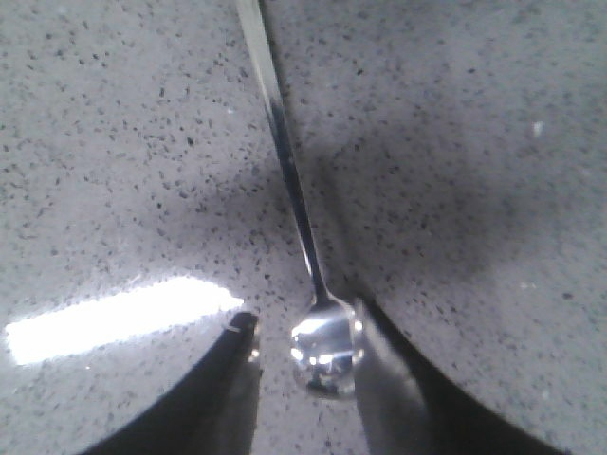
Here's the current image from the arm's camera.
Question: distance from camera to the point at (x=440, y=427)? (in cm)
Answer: 6.6cm

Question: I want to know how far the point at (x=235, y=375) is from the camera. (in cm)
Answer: 8.3cm

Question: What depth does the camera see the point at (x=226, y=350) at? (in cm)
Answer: 9.1cm

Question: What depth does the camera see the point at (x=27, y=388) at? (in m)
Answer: 0.184m

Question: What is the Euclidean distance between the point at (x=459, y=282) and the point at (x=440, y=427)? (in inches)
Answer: 5.3in

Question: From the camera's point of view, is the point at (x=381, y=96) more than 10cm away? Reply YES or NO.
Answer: YES

